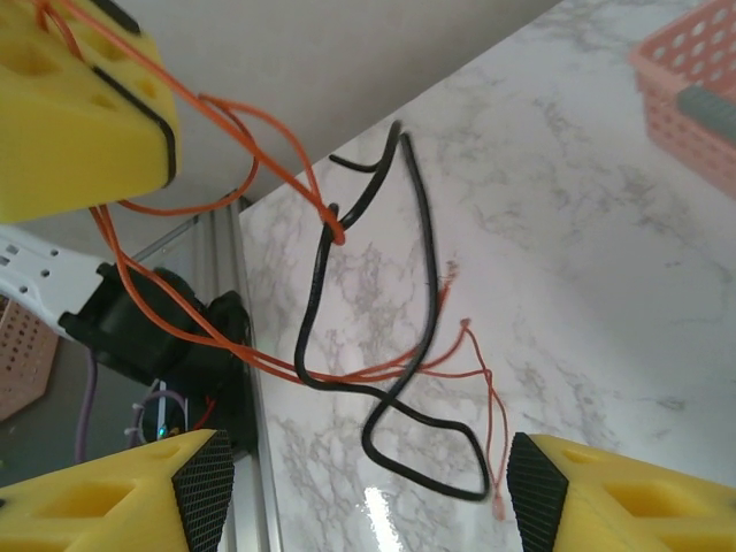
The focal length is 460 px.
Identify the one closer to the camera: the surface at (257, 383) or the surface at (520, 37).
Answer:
the surface at (257, 383)
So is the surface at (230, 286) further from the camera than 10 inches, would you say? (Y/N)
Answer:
Y
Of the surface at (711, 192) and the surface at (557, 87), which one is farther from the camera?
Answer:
the surface at (557, 87)
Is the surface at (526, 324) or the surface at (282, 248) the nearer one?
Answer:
the surface at (526, 324)
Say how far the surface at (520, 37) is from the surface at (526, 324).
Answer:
15.8 inches
